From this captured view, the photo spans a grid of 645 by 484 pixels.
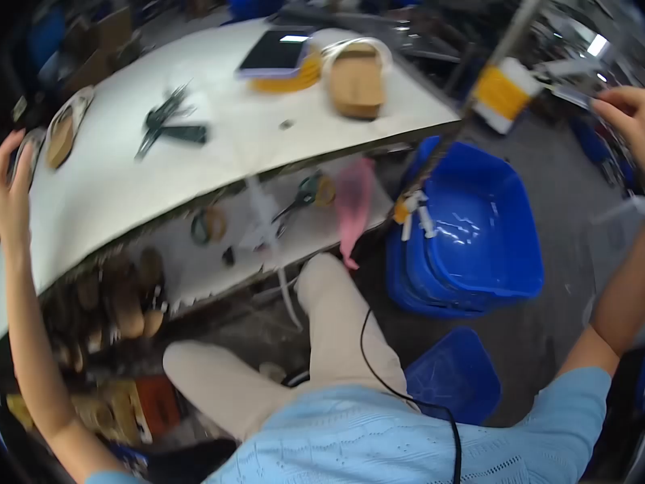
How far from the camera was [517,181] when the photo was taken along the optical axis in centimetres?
77.4

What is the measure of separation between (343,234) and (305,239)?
0.333 ft

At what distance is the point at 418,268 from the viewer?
70.7 centimetres

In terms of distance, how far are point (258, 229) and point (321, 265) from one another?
0.193 m

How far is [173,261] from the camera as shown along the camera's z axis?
60.2cm

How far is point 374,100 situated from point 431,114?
0.277ft

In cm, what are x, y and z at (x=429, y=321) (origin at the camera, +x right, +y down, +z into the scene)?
(50.2, 37.4, 105.1)

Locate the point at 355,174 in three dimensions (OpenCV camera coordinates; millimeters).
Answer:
(94, -197, 706)

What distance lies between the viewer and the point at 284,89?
0.968 feet

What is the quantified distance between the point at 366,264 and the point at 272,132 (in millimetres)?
764

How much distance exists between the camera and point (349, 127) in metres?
0.281

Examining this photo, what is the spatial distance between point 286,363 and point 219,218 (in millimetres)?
672

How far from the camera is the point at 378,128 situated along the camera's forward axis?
28.4 centimetres

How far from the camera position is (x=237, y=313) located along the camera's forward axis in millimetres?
941

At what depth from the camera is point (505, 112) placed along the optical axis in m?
0.240

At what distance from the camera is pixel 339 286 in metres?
0.540

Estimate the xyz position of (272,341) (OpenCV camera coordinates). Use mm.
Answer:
(-213, 412, 966)
